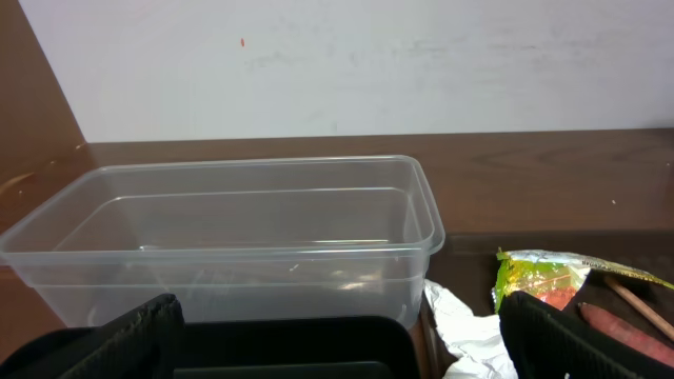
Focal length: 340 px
Q: In this photo, does the point at [237, 210] lie less than 200 mm from the point the shot was taken from?
A: no
Q: depth of the point at [490, 86]
Give it in millimetres. Roughly is fine. Reply in plain English.
A: Estimated at 551 mm.
Q: How far does the point at [605, 16] lie from the point of view of this shot? Give it in millimetres. Roughly is fine. Reply in plain English.
A: The depth is 490 mm.
